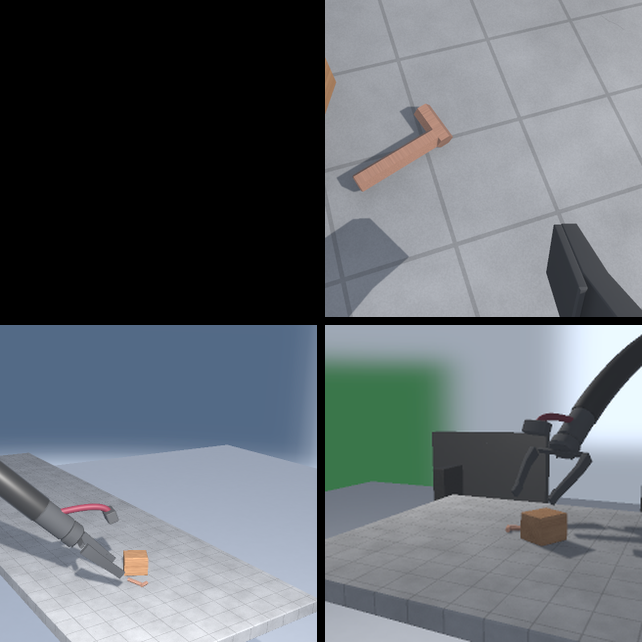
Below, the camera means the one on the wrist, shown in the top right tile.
alignment move for the hex key?
=> Left 0.8 cm; up 0.1 cm.
How far away from the viewer does the hex key sit?
(1) 31.4 cm (2) 16.4 cm (3) 8.6 cm (4) 59.9 cm
=> 2
